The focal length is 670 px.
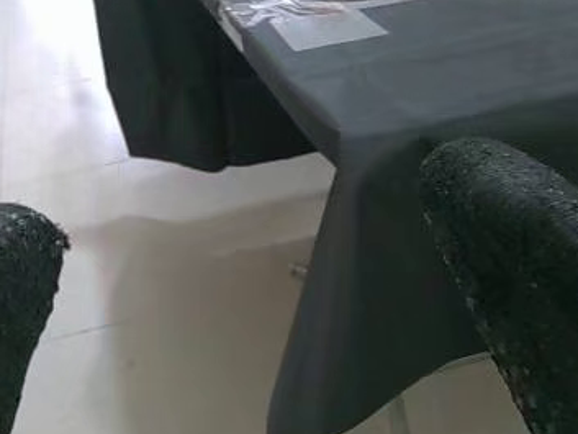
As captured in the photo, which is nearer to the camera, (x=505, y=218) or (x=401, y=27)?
(x=505, y=218)

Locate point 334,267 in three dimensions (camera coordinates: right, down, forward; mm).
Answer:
(19, 22, 290)

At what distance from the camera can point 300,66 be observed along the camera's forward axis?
0.351 metres

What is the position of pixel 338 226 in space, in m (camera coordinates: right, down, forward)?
(0.021, 0.004, 0.288)

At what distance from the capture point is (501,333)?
0.288ft

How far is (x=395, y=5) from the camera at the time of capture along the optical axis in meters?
0.414

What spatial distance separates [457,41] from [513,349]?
30.4 centimetres

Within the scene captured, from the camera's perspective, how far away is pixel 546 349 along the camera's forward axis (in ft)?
0.259

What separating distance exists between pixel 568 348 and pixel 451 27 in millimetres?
334

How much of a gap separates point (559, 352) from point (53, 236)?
0.071 meters

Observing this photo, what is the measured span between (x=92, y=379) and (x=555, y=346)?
1116mm

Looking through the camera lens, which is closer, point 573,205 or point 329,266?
point 573,205

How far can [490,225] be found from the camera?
89mm

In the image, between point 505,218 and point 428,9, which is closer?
point 505,218

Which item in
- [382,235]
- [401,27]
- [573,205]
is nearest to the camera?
[573,205]

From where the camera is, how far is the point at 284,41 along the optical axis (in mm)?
380

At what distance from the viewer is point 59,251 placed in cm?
10.4

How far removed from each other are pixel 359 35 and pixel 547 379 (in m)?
0.322

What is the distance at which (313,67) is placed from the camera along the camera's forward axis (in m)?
0.347

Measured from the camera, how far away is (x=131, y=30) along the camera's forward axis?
108.7cm

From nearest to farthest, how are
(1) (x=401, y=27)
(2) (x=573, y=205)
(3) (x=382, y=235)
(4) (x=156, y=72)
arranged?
(2) (x=573, y=205), (3) (x=382, y=235), (1) (x=401, y=27), (4) (x=156, y=72)

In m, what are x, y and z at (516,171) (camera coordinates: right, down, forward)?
(0.029, -0.006, 0.090)

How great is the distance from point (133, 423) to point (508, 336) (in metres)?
1.033
